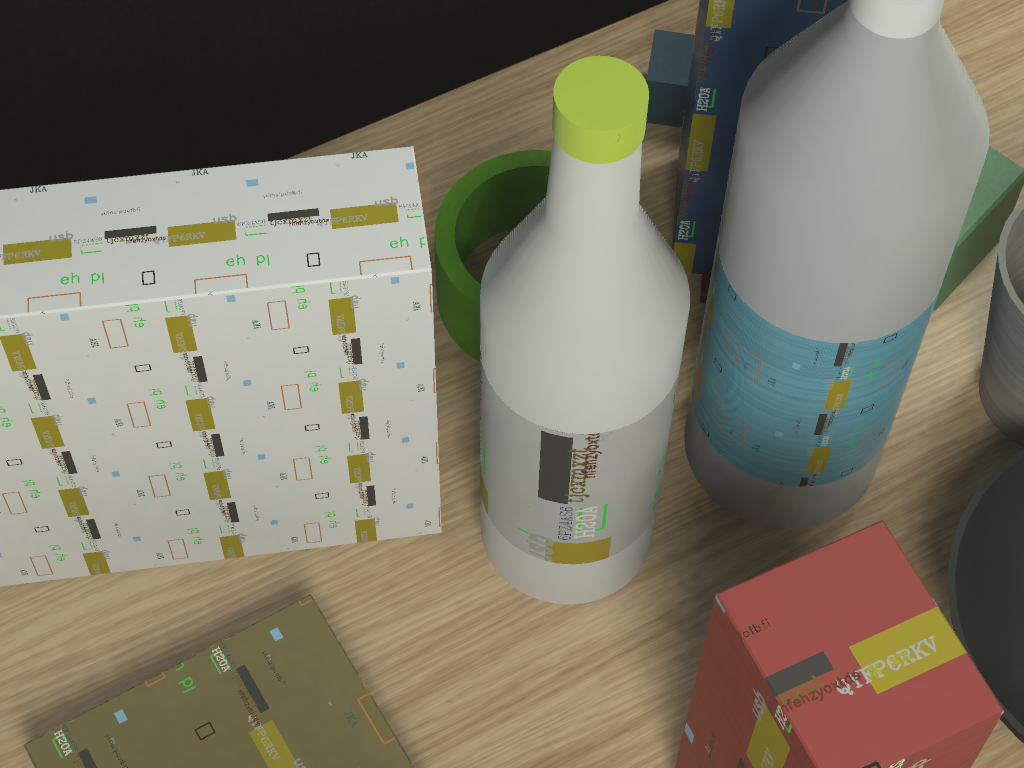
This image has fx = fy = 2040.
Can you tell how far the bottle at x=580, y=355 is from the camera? 71.2 centimeters
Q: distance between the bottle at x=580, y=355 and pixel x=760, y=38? 18.4 centimeters
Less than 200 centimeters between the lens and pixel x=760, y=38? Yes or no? yes
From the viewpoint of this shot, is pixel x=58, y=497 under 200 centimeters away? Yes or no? yes
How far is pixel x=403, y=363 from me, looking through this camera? 76.9 centimeters
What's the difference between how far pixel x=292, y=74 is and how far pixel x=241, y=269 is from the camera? 72.0 centimeters
